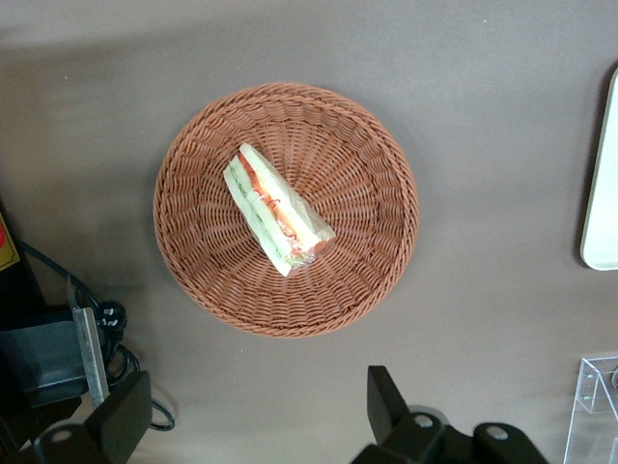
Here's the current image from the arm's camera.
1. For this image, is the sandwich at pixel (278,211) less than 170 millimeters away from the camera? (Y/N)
N
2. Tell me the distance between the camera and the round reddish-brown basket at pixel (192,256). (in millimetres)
450 millimeters
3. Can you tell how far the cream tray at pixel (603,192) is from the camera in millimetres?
461 millimeters
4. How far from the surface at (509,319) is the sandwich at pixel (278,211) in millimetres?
376 millimeters
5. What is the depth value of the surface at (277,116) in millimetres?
409 millimeters
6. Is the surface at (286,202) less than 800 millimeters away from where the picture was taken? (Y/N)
Y
